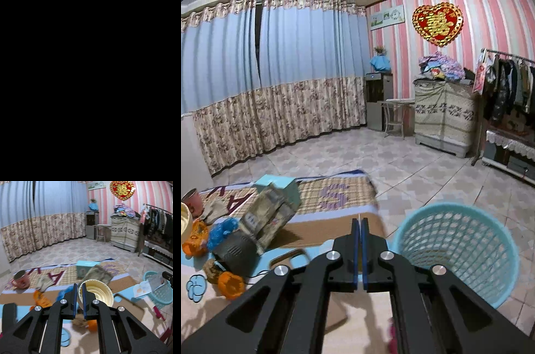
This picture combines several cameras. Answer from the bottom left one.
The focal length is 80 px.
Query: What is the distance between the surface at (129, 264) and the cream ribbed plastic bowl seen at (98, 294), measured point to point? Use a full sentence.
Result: Going straight from the surface at (129, 264) to the cream ribbed plastic bowl seen at (98, 294) covers 1.52 meters.
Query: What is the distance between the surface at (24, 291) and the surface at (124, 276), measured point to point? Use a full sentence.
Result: Going straight from the surface at (24, 291) to the surface at (124, 276) covers 0.49 meters.
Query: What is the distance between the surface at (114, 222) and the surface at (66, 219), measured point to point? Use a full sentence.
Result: Going straight from the surface at (114, 222) to the surface at (66, 219) covers 1.46 meters.
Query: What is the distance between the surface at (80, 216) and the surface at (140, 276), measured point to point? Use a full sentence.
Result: Going straight from the surface at (80, 216) to the surface at (140, 276) covers 2.58 meters.
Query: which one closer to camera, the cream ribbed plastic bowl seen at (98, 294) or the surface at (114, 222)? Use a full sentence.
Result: From the camera's viewpoint, the closer of the cream ribbed plastic bowl seen at (98, 294) and the surface at (114, 222) is the cream ribbed plastic bowl seen at (98, 294).
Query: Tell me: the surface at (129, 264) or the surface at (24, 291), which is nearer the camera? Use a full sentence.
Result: In this photo, of the surface at (129, 264) and the surface at (24, 291), the one closer to the camera is the surface at (24, 291).
